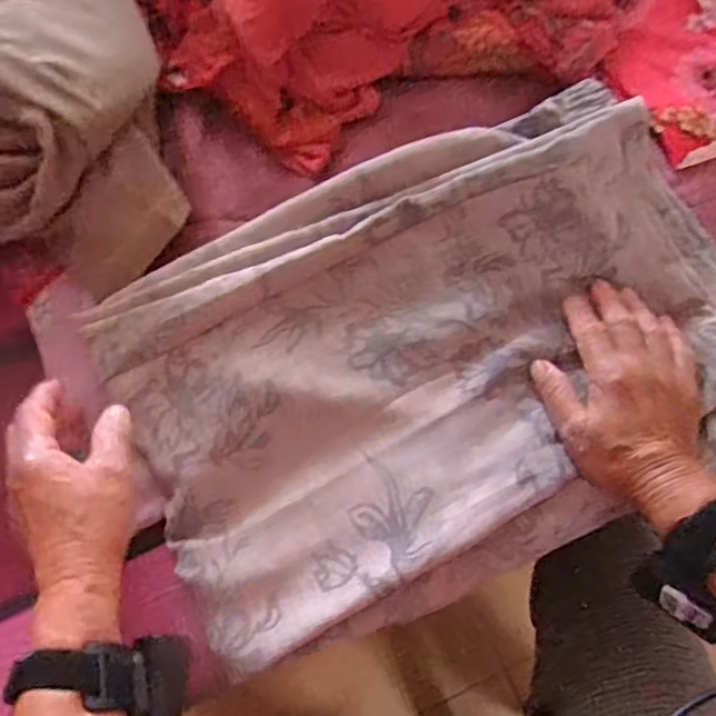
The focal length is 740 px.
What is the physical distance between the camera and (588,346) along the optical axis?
525mm

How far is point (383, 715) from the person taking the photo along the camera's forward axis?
97.0cm

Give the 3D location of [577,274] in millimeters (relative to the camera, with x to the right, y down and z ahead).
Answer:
(162, -59, 553)

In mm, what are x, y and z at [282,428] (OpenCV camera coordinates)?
(-50, 50, 500)

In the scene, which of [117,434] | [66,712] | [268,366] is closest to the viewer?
[66,712]

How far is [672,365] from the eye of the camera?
52.2 centimetres

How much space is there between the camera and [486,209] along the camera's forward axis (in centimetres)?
55.2

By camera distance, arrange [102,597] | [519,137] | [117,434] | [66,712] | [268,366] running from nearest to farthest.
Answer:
[66,712]
[102,597]
[117,434]
[268,366]
[519,137]

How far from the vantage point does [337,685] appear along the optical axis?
990mm

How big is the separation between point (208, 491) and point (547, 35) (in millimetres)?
446

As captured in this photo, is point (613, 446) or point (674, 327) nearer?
point (613, 446)

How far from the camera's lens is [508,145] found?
559 mm

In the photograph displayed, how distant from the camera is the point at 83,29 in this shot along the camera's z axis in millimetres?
539

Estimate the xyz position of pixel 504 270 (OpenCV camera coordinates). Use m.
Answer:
(0.108, -0.062, 0.556)

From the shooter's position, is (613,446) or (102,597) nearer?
(102,597)

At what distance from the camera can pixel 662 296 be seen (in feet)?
1.837

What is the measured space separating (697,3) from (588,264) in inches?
9.96

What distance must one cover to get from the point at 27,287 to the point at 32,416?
0.151m

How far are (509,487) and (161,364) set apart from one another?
24.8 cm

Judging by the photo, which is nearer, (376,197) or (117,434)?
(117,434)

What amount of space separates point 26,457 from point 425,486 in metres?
0.251

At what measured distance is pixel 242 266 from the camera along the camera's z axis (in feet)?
1.713

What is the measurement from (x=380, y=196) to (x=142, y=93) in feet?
0.589
